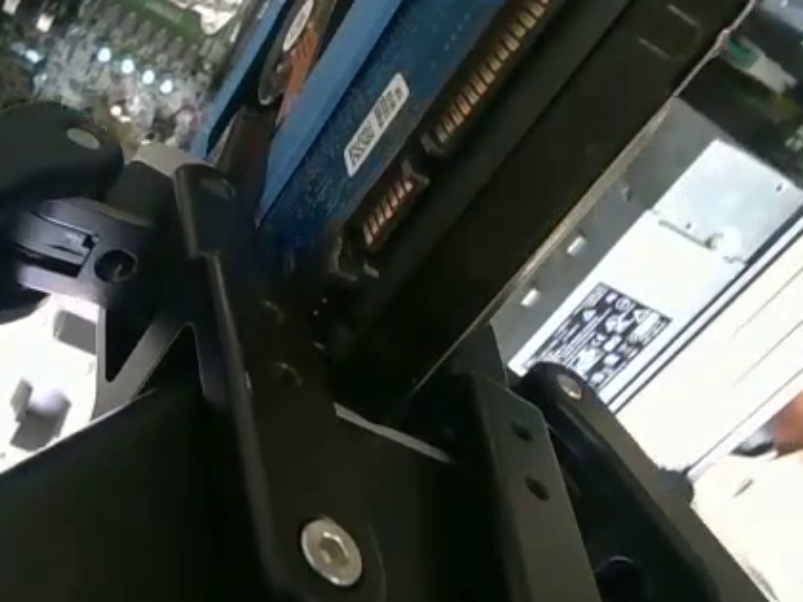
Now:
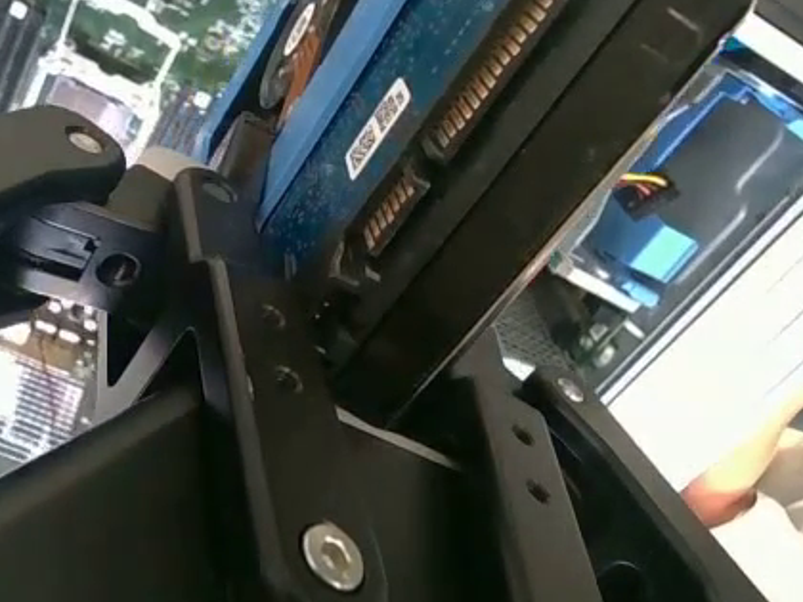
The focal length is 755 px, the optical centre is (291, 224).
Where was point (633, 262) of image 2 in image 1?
out of view
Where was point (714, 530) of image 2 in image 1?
out of view
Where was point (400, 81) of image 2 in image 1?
moved
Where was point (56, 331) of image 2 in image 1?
hidden
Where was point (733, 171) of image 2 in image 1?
out of view
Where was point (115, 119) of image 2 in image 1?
out of view
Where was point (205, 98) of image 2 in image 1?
out of view
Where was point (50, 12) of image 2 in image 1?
out of view
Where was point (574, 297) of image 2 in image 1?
[773, 99]
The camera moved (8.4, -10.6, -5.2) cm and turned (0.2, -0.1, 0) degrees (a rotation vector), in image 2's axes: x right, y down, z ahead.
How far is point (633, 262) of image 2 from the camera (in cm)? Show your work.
In image 1: out of view, so can't triangulate
Depth ≈ 37.5 cm
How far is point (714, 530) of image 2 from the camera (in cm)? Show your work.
In image 1: out of view, so can't triangulate
Depth ≈ 83.1 cm
